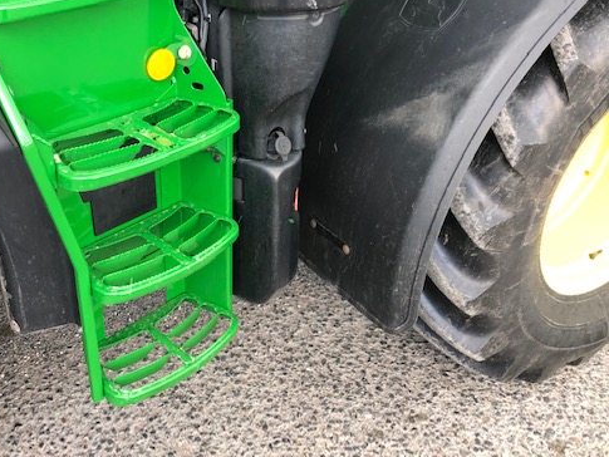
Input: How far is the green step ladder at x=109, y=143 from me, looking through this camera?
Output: About 2.1 m.
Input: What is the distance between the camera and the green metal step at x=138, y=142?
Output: Its depth is about 2.2 m.
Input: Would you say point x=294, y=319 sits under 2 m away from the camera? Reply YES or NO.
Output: NO
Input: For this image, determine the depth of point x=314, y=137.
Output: 2.3 m or so.
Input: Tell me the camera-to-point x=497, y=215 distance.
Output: Depth: 2.1 m.
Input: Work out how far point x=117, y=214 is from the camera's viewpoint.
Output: I'd say 2.3 m.
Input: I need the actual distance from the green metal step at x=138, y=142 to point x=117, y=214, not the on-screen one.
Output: My estimate is 0.2 m.
